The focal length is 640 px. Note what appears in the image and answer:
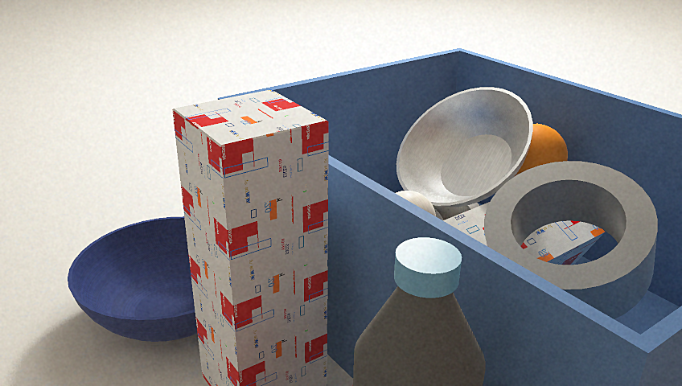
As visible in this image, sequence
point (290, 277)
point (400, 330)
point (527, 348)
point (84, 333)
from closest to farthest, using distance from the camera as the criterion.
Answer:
point (400, 330) < point (527, 348) < point (290, 277) < point (84, 333)

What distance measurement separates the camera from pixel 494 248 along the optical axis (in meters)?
0.449

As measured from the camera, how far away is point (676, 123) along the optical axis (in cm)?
53.5

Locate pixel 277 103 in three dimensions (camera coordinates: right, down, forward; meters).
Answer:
(-0.040, -0.057, 0.405)

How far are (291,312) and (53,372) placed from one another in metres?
0.211

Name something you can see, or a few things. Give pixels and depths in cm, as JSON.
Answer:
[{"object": "bowl", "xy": [466, 146], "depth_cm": 62.8}, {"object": "box", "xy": [256, 237], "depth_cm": 38.4}]

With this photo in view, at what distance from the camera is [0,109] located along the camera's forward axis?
100.2cm

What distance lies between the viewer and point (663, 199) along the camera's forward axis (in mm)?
562

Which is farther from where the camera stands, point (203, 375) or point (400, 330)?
point (203, 375)

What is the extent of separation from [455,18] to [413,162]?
3.640 feet

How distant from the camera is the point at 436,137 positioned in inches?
25.13

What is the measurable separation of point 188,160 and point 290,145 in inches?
2.70

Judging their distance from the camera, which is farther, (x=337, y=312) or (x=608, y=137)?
(x=608, y=137)

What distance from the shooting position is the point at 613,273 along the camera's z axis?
1.344 feet

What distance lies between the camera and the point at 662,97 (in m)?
1.101

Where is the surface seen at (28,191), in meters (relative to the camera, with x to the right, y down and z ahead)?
(-0.371, -0.001, 0.761)

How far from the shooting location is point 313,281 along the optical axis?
0.426 metres

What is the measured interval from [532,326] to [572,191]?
18.3cm
